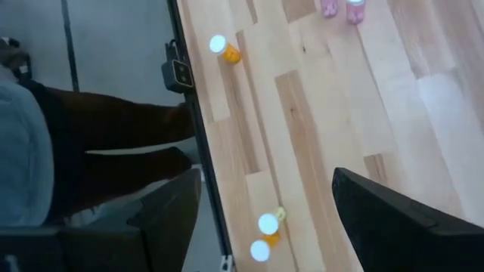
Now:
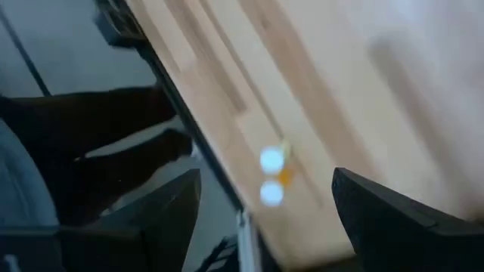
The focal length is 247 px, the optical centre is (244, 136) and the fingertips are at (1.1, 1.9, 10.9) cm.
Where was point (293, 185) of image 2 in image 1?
[278, 248]
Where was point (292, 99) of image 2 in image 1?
[297, 173]
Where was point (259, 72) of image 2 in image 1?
[277, 145]
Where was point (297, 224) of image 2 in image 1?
out of view
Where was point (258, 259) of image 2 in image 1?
out of view
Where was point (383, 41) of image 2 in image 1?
[377, 156]
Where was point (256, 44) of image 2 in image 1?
[281, 121]
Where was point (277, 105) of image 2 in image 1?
[283, 176]
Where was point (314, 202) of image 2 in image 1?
[293, 267]
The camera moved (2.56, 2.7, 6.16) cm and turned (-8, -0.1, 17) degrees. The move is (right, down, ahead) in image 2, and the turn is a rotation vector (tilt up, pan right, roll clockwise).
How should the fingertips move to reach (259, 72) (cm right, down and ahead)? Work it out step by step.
Match in image 1: (277, 145)
Lens distortion: small
Corrected for the turn = (277, 145) rotated by (8, 0.1, -17) degrees = (274, 101)
Disparity in y = 101 - 72 = 29 px
Pixels from centre = 101 - 136 = -35 px
Depth = (focal length * move down - pixels from centre * move ahead) / disparity = (247 * 2.7 - (-35) * 6.16) / 29 = (666.9 - (-215.6)) / 29 = 882.5 / 29 = 30.4 cm
Right of the camera = (x - centre x) * depth / focal length = (259 - 244) * 30.4 / 247 = 1.8 cm
Down from the camera = (y - centre y) * depth / focal length = (72 - 136) * 30.4 / 247 = -7.9 cm
From the fingertips = (right, down, depth) - fingertips = (1.8, -7.9, 30.4) - (1.1, 1.9, 10.9) = (0.7, -9.8, 19.5) cm
Would the fingertips close on that exact spot? no
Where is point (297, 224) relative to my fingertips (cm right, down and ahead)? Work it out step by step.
Match in image 1: out of view, so can't triangulate
Estimated depth: about 33.4 cm
Right of the camera: about 7.3 cm
Down from the camera: about 12.0 cm
From the fingertips = (right, down, depth) - fingertips = (7.3, 12.0, 33.4) - (1.1, 1.9, 10.9) = (6.2, 10.1, 22.5) cm
Would the fingertips close on that exact spot? no
